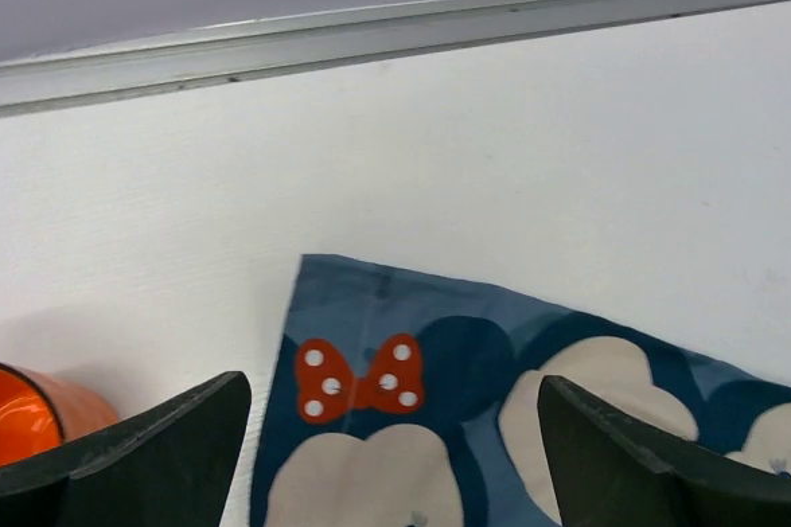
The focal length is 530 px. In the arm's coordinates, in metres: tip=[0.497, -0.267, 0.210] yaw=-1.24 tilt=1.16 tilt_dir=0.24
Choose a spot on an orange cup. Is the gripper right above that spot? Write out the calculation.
Orange cup: pixel (28, 418)
Going straight down, the gripper lands at: (342, 430)
Gap right in the picture ≈ -0.174 m
Gap up in the picture ≈ 0.003 m
Picture right, in the arm's axes = (cos(yaw), sin(yaw)) = (cos(-1.24), sin(-1.24)) = (0.325, -0.946)
Picture up, in the arm's axes = (-sin(yaw), cos(yaw)) = (0.946, 0.325)
Move = gap right × picture right + gap up × picture up = -0.174 × (0.325, -0.946) + 0.003 × (0.946, 0.325) = (-0.054, 0.166) m
New position = tip + move = (0.497, -0.267) + (-0.054, 0.166) = (0.443, -0.101) m
Distance to move = √((-0.054)² + 0.166²) = 0.175 m
Lined up (within 0.02 m)? 0.175 ≥ 0.02, so no
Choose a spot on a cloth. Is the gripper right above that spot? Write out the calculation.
Cloth: pixel (405, 515)
Going straight down, the gripper lands at: (342, 430)
Gap right in the picture ≈ 0.040 m
Gap up in the picture ≈ -0.050 m
Picture right, in the arm's axes = (cos(yaw), sin(yaw)) = (cos(-1.24), sin(-1.24)) = (0.325, -0.946)
Picture up, in the arm's axes = (-sin(yaw), cos(yaw)) = (0.946, 0.325)
Move = gap right × picture right + gap up × picture up = 0.040 × (0.325, -0.946) + (-0.050) × (0.946, 0.325) = (-0.034, -0.054) m
New position = tip + move = (0.497, -0.267) + (-0.034, -0.054) = (0.463, -0.321) m
Distance to move = √((-0.034)² + (-0.054)²) = 0.064 m
Lined up (within 0.02 m)? 0.064 ≥ 0.02, so no
